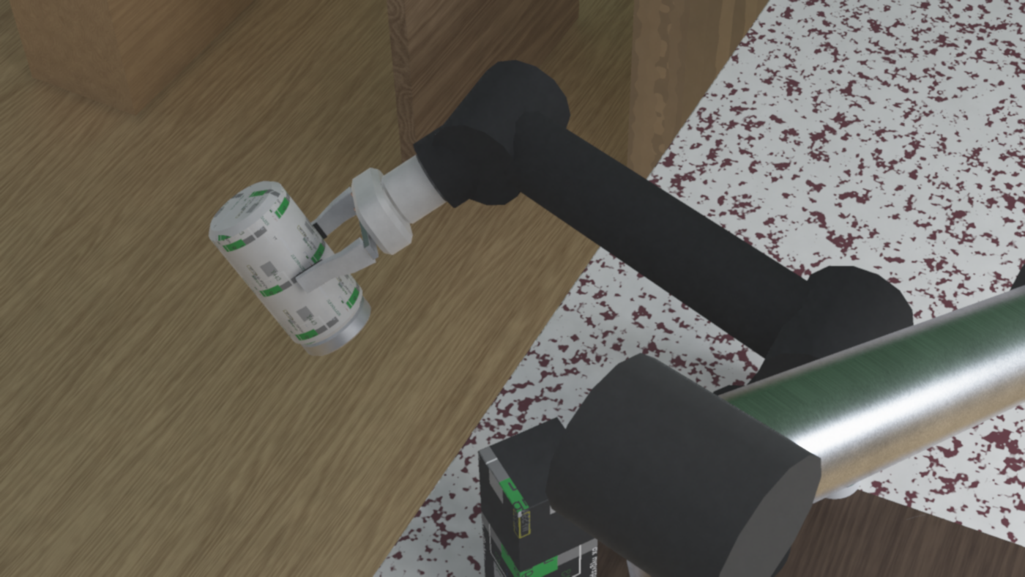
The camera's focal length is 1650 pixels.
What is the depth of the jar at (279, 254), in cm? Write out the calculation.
Actual size ≈ 16.2 cm
Edge pixels: (233, 197), (349, 341)
Apparent size = sqrt((349 - 233)^2 + (341 - 197)^2) = 185 px
Distance from the camera = focal length * actual size / apparent size = 1650 * 16.2 / 185 = 144.5 cm
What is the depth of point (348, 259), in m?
1.398
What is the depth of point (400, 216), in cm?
142.8
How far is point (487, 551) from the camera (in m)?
1.355
